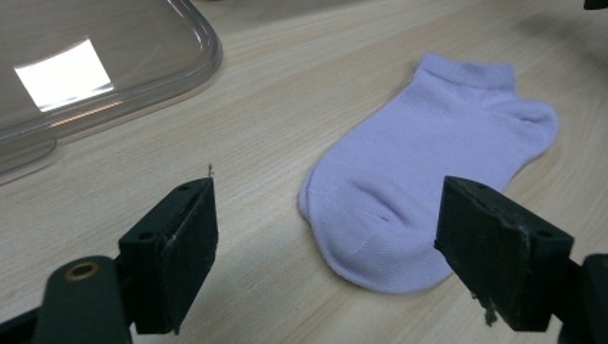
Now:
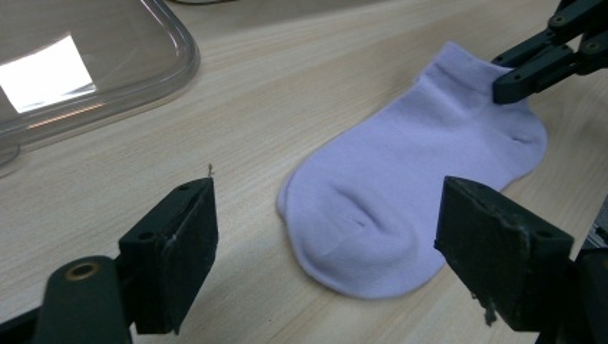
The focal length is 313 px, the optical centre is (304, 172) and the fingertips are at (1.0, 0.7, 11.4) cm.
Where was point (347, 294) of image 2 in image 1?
[371, 287]
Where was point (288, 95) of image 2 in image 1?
[310, 87]
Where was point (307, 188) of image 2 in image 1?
[327, 186]
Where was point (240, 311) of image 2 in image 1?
[267, 300]
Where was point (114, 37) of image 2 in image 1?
[138, 34]
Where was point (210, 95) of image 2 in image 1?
[233, 88]
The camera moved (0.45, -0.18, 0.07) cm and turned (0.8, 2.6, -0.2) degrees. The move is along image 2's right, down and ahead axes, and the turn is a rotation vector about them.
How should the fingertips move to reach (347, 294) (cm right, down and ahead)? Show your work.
In image 1: (371, 287)
Lens distortion: small
Corrected for the turn = (371, 287) rotated by (-0.8, -2.6, 0.2) degrees = (356, 291)
Disparity in x = 356 - 347 = 9 px, too small to triangulate
Depth by eye: about 13.3 cm
Right of the camera = (x - centre x) * depth / focal length = (347 - 304) * 13.3 / 313 = 1.8 cm
Down from the camera = (y - centre y) * depth / focal length = (294 - 172) * 13.3 / 313 = 5.2 cm
From the fingertips = (right, down, depth) - fingertips = (1.8, 5.2, 13.3) - (1.0, 0.7, 11.4) = (0.8, 4.5, 1.9) cm
Would closing now pinch that exact spot? no
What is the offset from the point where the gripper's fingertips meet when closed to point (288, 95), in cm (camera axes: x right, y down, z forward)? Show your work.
In image 1: (310, 87)
Lens distortion: small
Corrected for the turn = (310, 87) rotated by (-0.8, -2.6, 0.2) degrees = (296, 92)
Disparity in x = 296 - 288 = 8 px, too small to triangulate
Depth by eye: about 18.7 cm
Right of the camera = (x - centre x) * depth / focal length = (288 - 304) * 18.7 / 313 = -1.0 cm
Down from the camera = (y - centre y) * depth / focal length = (95 - 172) * 18.7 / 313 = -4.6 cm
From the fingertips = (right, down, depth) - fingertips = (-1.0, -4.6, 18.7) - (1.0, 0.7, 11.4) = (-2.0, -5.3, 7.3) cm
Would closing now pinch that exact spot? no
